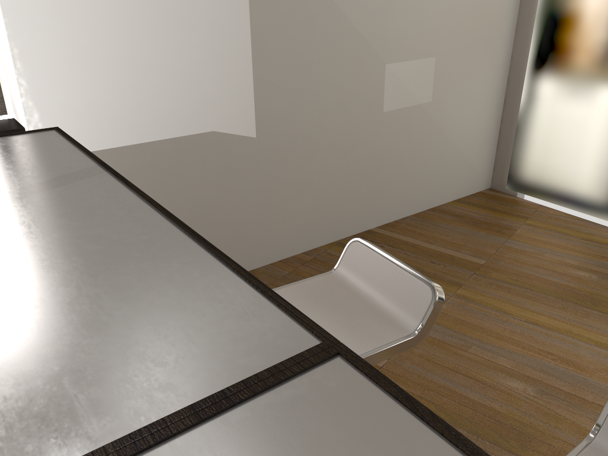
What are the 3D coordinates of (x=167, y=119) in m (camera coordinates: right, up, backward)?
(-0.66, 0.53, -2.54)

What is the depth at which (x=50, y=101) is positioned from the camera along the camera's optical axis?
2207 millimetres

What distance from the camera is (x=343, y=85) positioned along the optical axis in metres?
3.13

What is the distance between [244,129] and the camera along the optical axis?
282cm

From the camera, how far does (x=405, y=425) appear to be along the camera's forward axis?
1.91 ft

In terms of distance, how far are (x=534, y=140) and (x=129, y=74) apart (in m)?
3.04

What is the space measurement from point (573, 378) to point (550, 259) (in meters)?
1.16

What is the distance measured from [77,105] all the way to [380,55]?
5.95 ft

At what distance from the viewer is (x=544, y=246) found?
3.49 m

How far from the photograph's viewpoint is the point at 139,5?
7.51 feet

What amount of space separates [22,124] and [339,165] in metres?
1.79

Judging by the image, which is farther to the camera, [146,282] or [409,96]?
[409,96]

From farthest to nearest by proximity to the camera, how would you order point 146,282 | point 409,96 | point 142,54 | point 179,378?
point 409,96 → point 142,54 → point 146,282 → point 179,378

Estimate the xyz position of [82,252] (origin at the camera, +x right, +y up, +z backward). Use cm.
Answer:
(-40, -4, -95)

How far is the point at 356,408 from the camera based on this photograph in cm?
60

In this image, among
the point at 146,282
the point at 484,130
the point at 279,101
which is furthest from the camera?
the point at 484,130

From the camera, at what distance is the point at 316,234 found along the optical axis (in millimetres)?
3413

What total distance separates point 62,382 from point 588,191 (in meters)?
3.95

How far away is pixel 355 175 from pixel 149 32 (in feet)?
5.22

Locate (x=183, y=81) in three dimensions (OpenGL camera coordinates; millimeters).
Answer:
(-579, 705, -2524)

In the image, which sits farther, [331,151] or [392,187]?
[392,187]

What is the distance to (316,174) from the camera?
10.6ft

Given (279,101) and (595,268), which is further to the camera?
(595,268)
